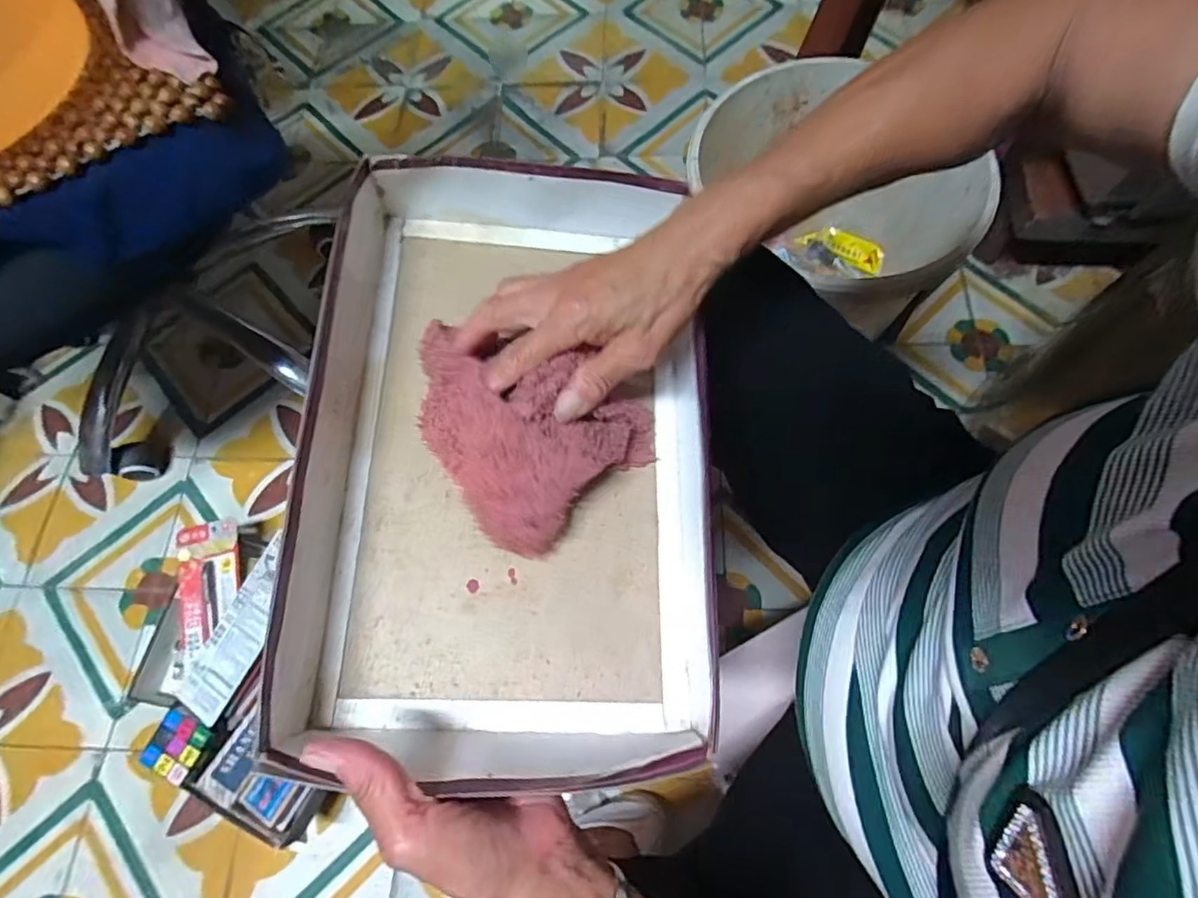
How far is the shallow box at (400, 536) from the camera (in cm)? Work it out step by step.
Opposite edges: (488, 162), (488, 795)
Physical span ≈ 37.8 cm
Span in the image = 795 - 162 = 633 px
Focal length ≈ 560 px
Distance from the camera = focal length × physical span / span in the image = 560 × 37.8 / 633 = 33.4 cm
